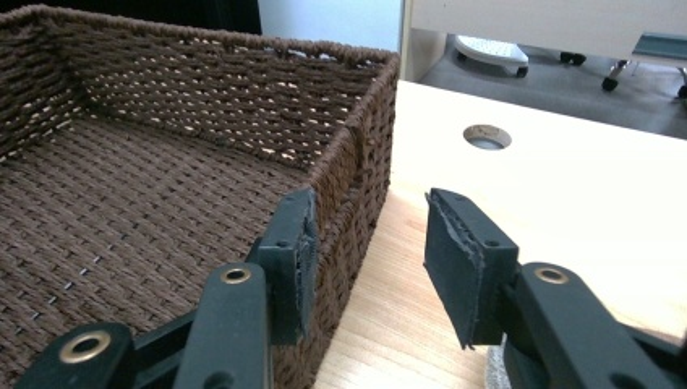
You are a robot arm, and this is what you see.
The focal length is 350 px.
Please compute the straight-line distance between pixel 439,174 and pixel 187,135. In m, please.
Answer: Pixel 439,174 and pixel 187,135 sit about 0.254 meters from each other.
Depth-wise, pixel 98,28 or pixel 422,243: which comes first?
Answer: Looking at pixel 98,28 and pixel 422,243, what sits nearer the lens is pixel 422,243.
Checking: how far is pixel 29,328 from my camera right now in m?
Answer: Pixel 29,328 has a depth from the camera of 0.215 meters.
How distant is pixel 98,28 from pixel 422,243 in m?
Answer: Pixel 422,243 and pixel 98,28 sit about 0.345 meters from each other.
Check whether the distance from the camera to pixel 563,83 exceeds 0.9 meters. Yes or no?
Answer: yes
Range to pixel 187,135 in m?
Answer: The z-distance from the camera to pixel 187,135 is 0.356 meters.
